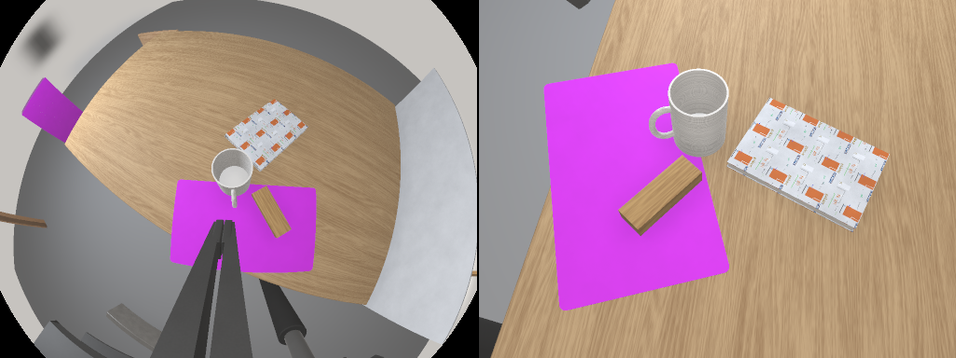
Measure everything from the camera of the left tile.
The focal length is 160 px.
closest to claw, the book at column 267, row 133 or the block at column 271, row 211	The block.
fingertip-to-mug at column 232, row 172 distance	329 mm.
